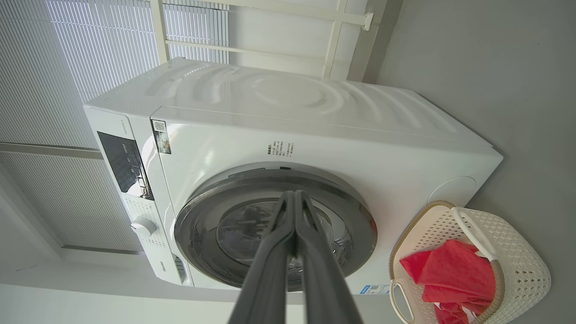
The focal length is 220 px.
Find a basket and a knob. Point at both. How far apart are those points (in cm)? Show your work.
Basket: pixel (444, 222), depth ≈ 47.3 cm
Knob: pixel (142, 226), depth ≈ 51.9 cm
Gap in the image plane ≈ 68.9 cm
Depth gap = 51.9 - 47.3 = 4.6 cm
Straight-line distance = √(gap in the image plane² + depth gap²) = √(68.9² + 4.6²) = 69.1 cm
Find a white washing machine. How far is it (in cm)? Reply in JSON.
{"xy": [221, 135], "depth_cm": 38.4}
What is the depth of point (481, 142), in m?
0.43
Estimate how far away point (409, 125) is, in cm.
45.3
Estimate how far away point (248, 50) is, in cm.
105.5
